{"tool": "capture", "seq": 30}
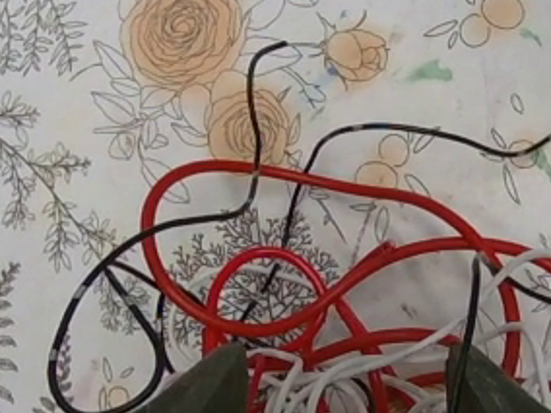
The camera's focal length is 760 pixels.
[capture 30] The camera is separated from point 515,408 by 4.0 in.
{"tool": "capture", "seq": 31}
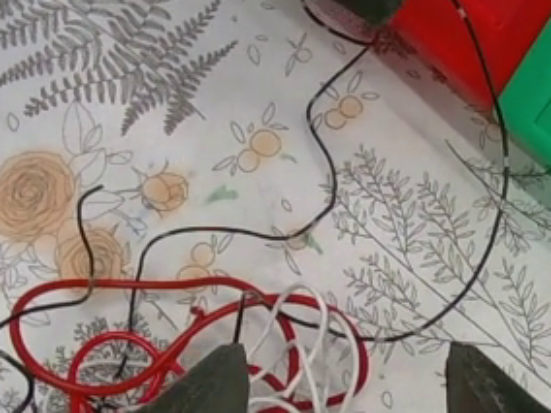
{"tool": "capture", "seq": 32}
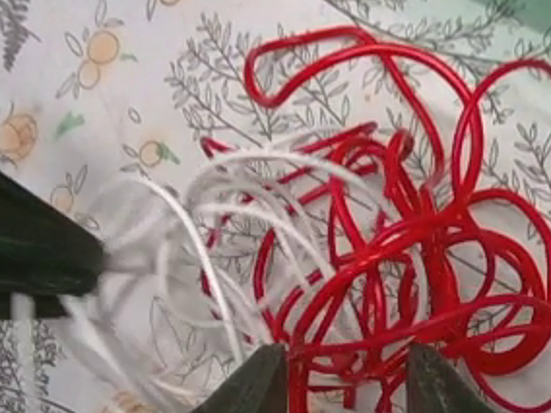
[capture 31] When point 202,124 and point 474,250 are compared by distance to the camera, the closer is point 474,250.
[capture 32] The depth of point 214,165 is 8.7 in.
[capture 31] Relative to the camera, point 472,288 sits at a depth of 10.6 in.
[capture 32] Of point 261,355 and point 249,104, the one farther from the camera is point 249,104.
